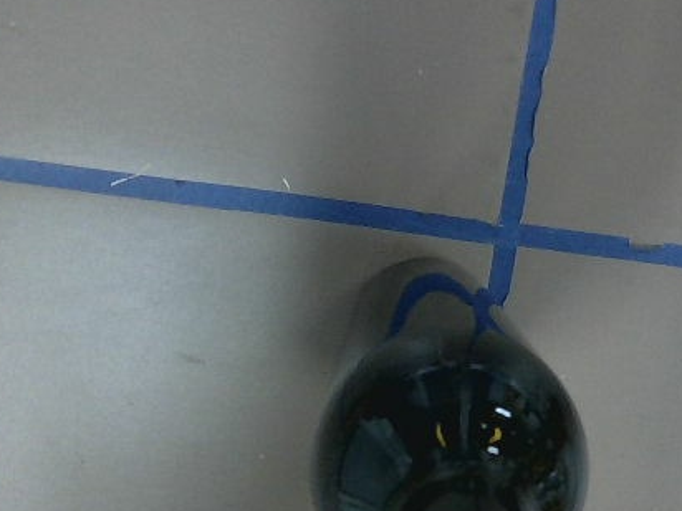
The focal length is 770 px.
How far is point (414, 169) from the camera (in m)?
0.329
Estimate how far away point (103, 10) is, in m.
0.308
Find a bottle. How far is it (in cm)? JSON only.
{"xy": [452, 463], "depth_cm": 16.6}
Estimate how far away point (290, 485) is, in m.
0.358
